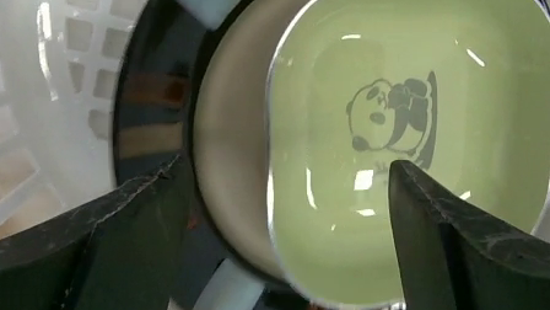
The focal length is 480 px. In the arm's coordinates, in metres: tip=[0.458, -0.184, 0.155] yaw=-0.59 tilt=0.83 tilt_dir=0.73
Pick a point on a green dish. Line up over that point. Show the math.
Green dish: pixel (413, 99)
Spot straight below the gripper: (258, 144)
Gap right in the image ≈ 0.075 m
Gap up in the image ≈ 0.017 m
Image right, in the arm's axes = (cos(yaw), sin(yaw)) = (cos(-0.59), sin(-0.59)) = (0.831, -0.556)
Image up, in the arm's axes = (-sin(yaw), cos(yaw)) = (0.556, 0.831)
Move = gap right × image right + gap up × image up = 0.075 × (0.831, -0.556) + 0.017 × (0.556, 0.831) = (0.072, -0.028) m
New position = tip + move = (0.458, -0.184) + (0.072, -0.028) = (0.530, -0.212) m
Length of the move = √(0.072² + (-0.028)²) = 0.077 m
Lined up already (within 0.02 m)? 0.077 ≥ 0.02, so no
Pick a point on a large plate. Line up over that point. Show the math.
Large plate: pixel (156, 99)
Spot straight below the gripper: (258, 144)
Gap right in the image ≈ -0.041 m
Gap up in the image ≈ 0.020 m
Image right, in the arm's axes = (cos(yaw), sin(yaw)) = (cos(-0.59), sin(-0.59)) = (0.831, -0.556)
Image up, in the arm's axes = (-sin(yaw), cos(yaw)) = (0.556, 0.831)
Move = gap right × image right + gap up × image up = -0.041 × (0.831, -0.556) + 0.020 × (0.556, 0.831) = (-0.023, 0.039) m
New position = tip + move = (0.458, -0.184) + (-0.023, 0.039) = (0.435, -0.145) m
Length of the move = √((-0.023)² + 0.039²) = 0.045 m
Lined up already (within 0.02 m)? 0.045 ≥ 0.02, so no
